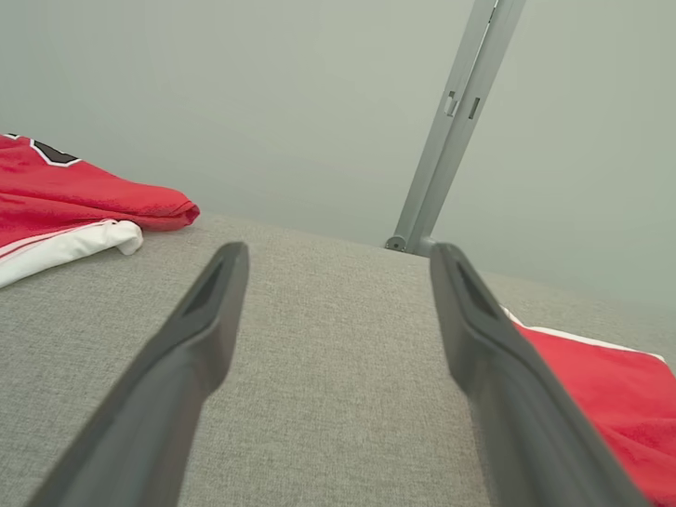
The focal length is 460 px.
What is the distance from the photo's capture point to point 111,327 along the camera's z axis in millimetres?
275

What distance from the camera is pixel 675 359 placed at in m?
0.431

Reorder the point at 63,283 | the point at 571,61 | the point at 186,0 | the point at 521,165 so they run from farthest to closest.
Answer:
the point at 521,165 → the point at 571,61 → the point at 186,0 → the point at 63,283

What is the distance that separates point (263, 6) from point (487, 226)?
0.531 meters

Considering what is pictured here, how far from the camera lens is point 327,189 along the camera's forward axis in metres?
0.774

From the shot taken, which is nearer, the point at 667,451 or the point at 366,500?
the point at 366,500

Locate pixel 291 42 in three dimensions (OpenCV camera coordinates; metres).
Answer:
(-0.068, -0.313, 0.655)

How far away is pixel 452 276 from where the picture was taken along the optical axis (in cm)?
9.2

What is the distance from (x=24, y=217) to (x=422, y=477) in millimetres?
314

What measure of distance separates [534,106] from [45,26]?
75.6 cm

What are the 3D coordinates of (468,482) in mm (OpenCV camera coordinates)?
(70, 123, 250)

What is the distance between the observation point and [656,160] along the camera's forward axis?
2.604ft

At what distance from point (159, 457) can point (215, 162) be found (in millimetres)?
717

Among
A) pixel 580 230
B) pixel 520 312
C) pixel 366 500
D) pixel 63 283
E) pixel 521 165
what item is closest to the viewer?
pixel 366 500

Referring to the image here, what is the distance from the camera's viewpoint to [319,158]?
746 millimetres

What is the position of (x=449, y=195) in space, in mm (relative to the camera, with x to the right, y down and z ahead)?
(198, -103, 806)

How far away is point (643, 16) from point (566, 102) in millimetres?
162

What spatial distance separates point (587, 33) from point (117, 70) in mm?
717

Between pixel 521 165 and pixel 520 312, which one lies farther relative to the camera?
pixel 521 165

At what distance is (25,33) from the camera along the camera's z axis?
0.618 m

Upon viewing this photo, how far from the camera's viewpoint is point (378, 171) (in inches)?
30.13

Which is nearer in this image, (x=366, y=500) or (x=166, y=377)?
(x=166, y=377)

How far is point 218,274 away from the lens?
3.69 inches
